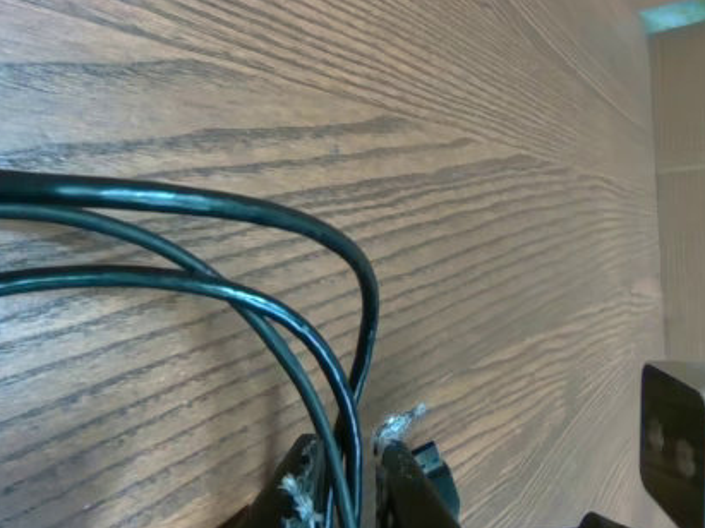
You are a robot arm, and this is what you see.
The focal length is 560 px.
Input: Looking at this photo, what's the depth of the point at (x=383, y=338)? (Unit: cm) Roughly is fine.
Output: 22 cm
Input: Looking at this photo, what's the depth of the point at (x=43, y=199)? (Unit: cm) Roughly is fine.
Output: 11 cm
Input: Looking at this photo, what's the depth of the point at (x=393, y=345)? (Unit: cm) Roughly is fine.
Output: 23 cm
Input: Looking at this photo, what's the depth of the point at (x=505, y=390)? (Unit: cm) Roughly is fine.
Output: 32 cm
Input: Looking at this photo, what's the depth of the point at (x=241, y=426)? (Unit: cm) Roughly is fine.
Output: 16 cm
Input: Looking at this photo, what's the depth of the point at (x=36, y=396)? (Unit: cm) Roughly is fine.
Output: 12 cm
